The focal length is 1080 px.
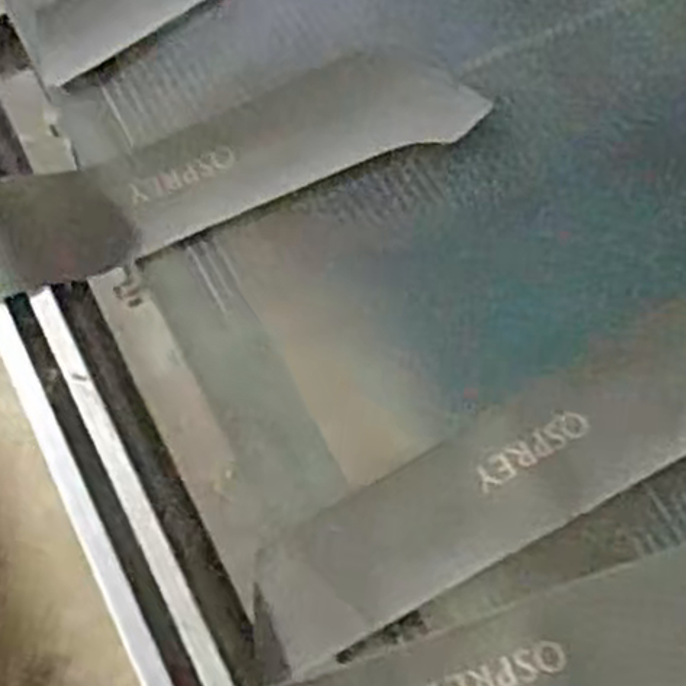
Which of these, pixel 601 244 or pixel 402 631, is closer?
pixel 402 631

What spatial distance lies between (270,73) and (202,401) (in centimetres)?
31.0

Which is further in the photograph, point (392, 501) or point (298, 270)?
point (298, 270)

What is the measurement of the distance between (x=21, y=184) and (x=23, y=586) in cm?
75.9

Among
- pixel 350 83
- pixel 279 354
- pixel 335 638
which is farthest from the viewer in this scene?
pixel 350 83

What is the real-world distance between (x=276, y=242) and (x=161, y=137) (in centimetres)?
13.3

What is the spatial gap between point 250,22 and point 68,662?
2.873 ft

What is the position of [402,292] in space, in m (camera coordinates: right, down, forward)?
(0.042, -0.037, 0.799)

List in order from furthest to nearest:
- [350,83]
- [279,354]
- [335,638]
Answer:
[350,83] > [279,354] > [335,638]

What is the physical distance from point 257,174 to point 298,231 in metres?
0.062

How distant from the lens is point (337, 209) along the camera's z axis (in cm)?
84.1

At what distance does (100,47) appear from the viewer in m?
0.882

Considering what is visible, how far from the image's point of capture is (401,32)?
923 mm

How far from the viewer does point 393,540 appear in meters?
0.714

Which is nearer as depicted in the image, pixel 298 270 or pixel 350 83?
pixel 298 270

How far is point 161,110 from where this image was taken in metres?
0.866

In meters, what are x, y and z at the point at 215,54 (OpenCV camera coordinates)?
(-0.108, -0.244, 0.905)

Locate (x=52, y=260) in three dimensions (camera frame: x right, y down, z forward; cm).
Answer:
(-21.3, -6.1, 77.5)

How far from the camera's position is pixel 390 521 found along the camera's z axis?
28.29 inches

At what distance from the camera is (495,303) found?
0.787 metres

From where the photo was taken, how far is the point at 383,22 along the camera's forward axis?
3.047 ft

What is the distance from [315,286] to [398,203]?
0.099 metres

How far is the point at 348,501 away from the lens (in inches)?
28.43
